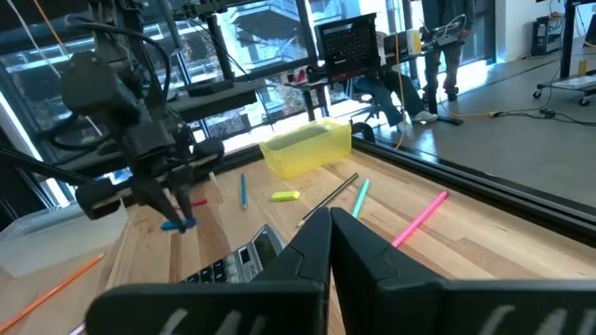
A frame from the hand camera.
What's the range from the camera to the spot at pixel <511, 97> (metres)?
The depth is 3.40 m.
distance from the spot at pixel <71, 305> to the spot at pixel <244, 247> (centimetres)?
About 25 cm apart.
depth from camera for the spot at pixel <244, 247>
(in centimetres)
38 cm, roughly.
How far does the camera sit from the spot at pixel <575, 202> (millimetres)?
About 1620 mm from the camera.
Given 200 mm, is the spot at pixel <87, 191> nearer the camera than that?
No
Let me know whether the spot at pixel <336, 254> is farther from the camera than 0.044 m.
Yes
